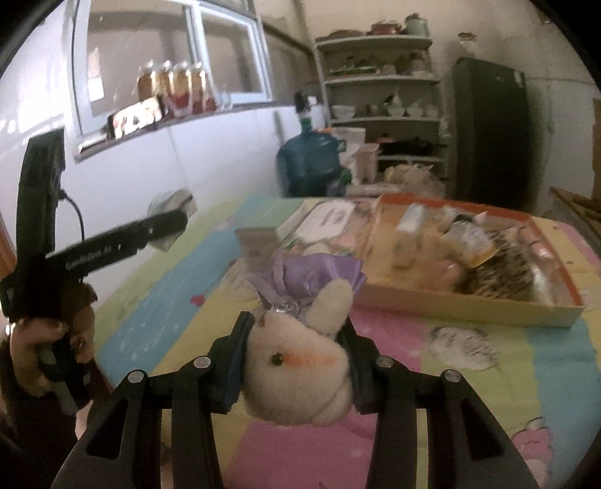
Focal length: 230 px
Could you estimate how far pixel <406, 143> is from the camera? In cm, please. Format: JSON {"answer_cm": 161}
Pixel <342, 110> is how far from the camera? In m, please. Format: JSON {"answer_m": 1.60}
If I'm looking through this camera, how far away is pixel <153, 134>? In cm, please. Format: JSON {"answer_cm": 41}
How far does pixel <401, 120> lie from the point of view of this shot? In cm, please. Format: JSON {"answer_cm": 162}
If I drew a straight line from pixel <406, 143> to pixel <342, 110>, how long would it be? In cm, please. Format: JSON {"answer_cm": 60}
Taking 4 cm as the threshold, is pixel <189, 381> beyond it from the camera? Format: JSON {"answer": true}
